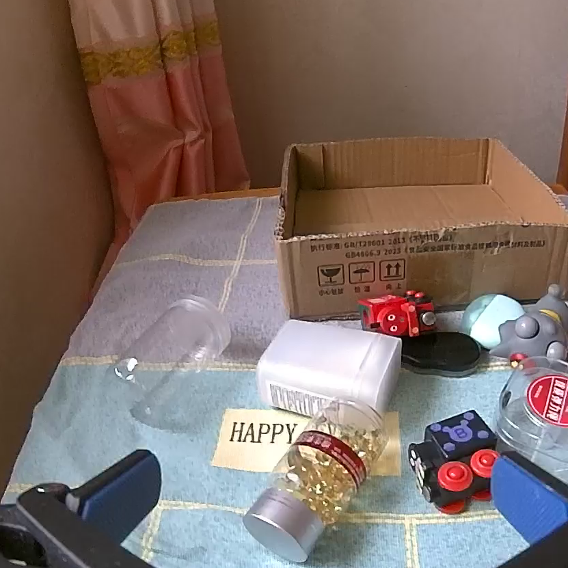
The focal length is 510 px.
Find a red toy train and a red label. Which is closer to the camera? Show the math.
Red toy train: pixel (395, 315), depth: about 36.5 cm
Red label: pixel (558, 401), depth: about 28.8 cm
Comparison: 28.8 < 36.5
Closer to the camera: red label
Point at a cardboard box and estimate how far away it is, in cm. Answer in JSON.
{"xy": [380, 240], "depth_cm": 37.9}
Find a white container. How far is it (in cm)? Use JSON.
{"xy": [312, 364], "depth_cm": 32.5}
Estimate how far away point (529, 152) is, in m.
1.069
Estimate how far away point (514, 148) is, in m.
1.066
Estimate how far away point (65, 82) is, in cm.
66.4
